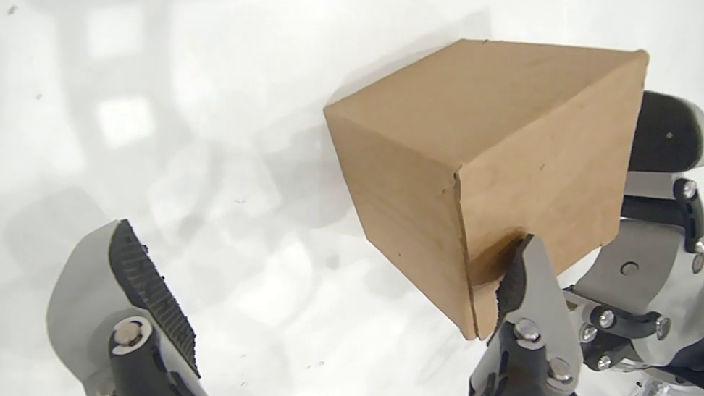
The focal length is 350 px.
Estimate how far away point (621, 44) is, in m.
0.220
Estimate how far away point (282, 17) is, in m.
0.124
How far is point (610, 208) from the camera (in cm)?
13.3
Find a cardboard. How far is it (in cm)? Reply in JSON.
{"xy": [478, 146], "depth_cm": 9.1}
